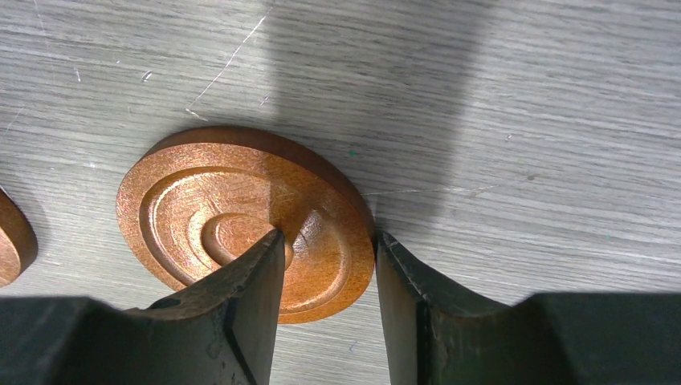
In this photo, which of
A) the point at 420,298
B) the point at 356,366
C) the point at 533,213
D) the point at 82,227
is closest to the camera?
the point at 420,298

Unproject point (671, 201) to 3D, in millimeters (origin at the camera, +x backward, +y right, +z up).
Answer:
(-123, 120, -2)

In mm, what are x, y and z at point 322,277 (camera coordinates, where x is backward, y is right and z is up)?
(-154, -6, -36)

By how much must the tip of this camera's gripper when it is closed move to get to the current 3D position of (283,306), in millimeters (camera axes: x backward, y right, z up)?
(-21, -23, -36)

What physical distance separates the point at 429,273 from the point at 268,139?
67mm

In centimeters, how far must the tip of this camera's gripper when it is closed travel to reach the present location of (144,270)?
10.9

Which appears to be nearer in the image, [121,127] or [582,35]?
[582,35]

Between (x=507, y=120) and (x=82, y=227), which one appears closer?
(x=507, y=120)

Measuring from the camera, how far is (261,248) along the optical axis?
0.393 feet

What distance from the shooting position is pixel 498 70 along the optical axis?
0.329 ft

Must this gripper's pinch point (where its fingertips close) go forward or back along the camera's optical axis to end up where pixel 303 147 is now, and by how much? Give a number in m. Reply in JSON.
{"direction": "back", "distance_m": 0.027}

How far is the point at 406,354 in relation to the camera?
82mm

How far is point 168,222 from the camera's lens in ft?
0.474

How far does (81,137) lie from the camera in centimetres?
13.2

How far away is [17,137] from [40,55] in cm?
4.4

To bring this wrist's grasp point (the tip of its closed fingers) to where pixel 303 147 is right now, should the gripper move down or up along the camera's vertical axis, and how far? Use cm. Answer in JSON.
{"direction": "up", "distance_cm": 3.6}

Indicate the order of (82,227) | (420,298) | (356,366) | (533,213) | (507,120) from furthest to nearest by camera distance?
(356,366), (82,227), (533,213), (507,120), (420,298)

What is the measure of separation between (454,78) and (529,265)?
0.314 ft

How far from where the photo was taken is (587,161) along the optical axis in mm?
116

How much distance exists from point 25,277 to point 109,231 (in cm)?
8.9

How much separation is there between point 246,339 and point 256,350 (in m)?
0.013

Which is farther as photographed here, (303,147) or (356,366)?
(356,366)

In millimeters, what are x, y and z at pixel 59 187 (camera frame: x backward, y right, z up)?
(-152, -122, 4)

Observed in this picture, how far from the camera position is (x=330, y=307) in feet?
0.542

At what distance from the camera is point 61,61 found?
11.3 centimetres

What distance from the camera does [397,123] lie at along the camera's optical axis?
0.115m

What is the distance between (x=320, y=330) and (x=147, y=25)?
173mm
